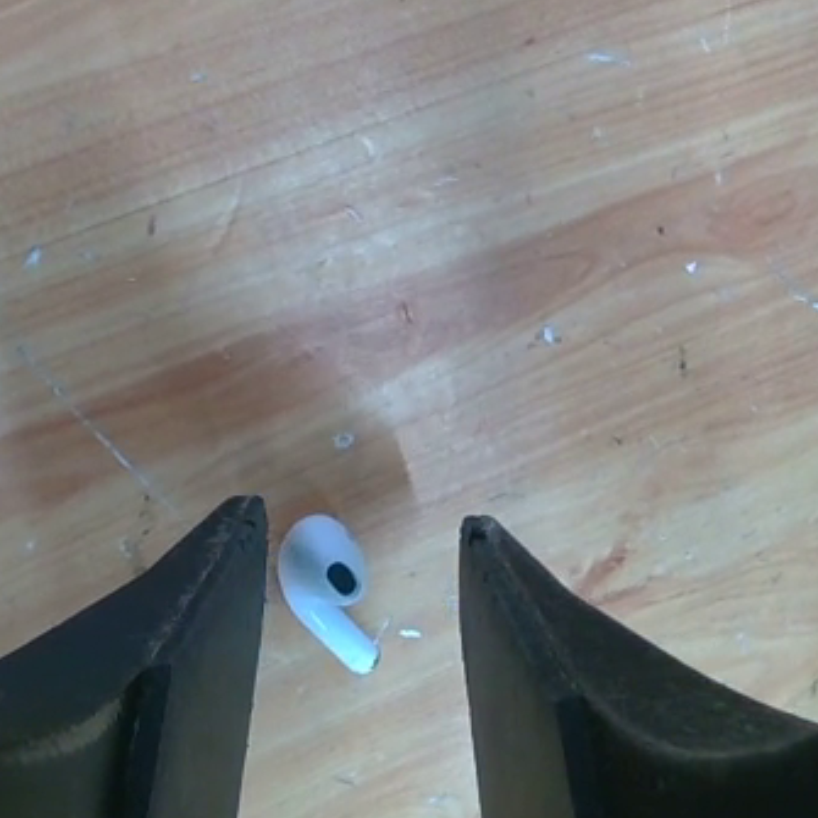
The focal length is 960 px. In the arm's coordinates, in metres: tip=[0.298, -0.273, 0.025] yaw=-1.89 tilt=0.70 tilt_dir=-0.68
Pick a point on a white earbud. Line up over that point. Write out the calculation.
White earbud: pixel (321, 553)
Going straight down, the gripper lands at: (333, 500)
Gap right in the image: about -0.003 m
Gap up in the image: about -0.008 m
Image right, in the arm's axes = (cos(yaw), sin(yaw)) = (cos(-1.89), sin(-1.89)) = (-0.314, -0.949)
Image up, in the arm's axes = (-sin(yaw), cos(yaw)) = (0.949, -0.314)
Move = gap right * image right + gap up * image up = -0.003 * (-0.314, -0.949) + (-0.008) * (0.949, -0.314) = (-0.007, 0.005) m
Goal = tip + move = (0.298, -0.273) + (-0.007, 0.005) = (0.291, -0.268) m
Length of the move = sqrt((-0.007)^2 + 0.005^2) = 0.009 m
Already lined up (within 0.02 m)? 0.009 < 0.02, so yes
